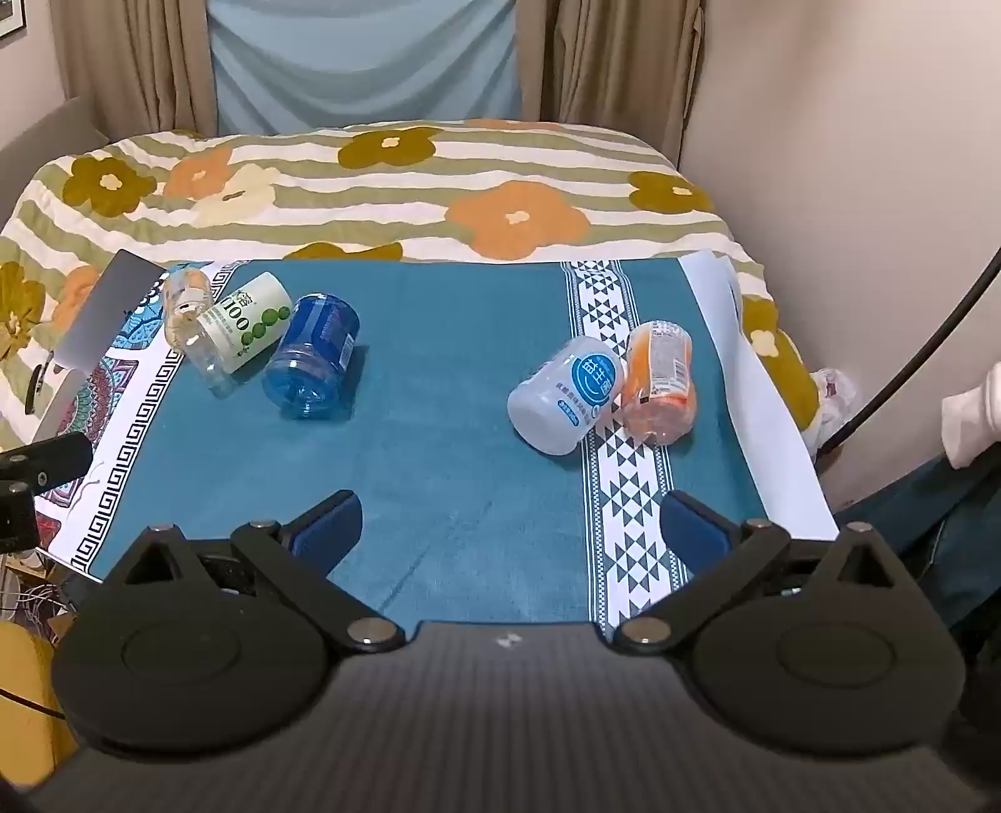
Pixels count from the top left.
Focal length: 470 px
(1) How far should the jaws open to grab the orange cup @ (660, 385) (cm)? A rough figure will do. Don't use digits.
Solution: five centimetres
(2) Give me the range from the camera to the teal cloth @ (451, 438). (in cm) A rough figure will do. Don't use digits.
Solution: thirty-six centimetres
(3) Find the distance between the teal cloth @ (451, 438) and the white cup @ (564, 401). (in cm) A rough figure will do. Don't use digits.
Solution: ten centimetres
